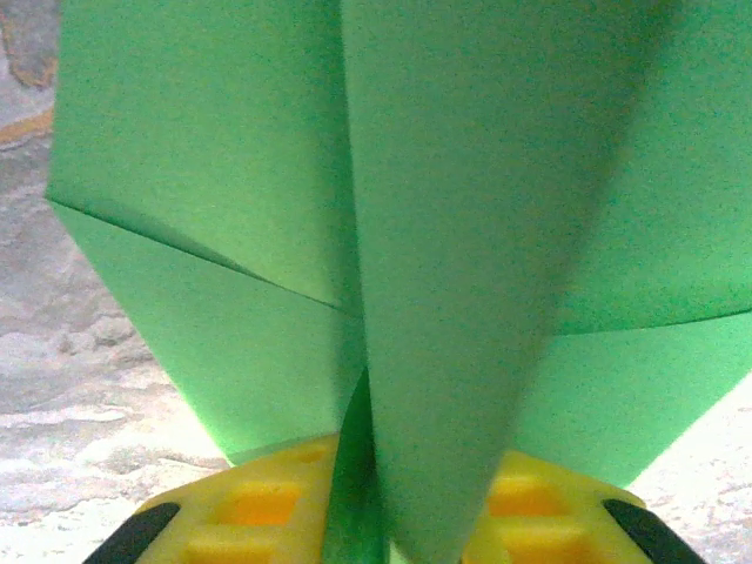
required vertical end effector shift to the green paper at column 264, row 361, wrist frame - up 2.4 centimeters
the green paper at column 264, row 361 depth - 8.1 centimeters
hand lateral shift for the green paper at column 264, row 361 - left 2.2 centimeters
